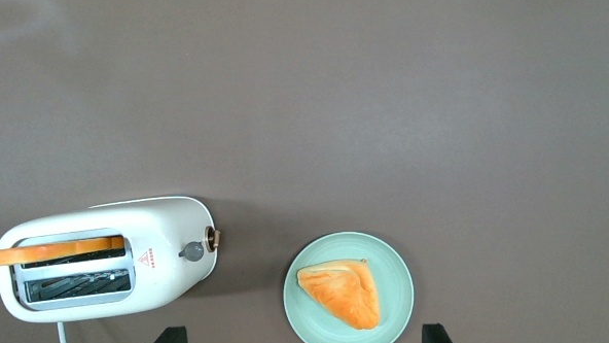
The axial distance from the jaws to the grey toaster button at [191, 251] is thirteen inches.
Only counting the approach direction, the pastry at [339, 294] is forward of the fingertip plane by sixteen inches.
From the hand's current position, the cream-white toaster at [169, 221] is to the left.
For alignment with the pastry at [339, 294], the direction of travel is right.
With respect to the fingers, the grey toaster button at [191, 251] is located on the left.
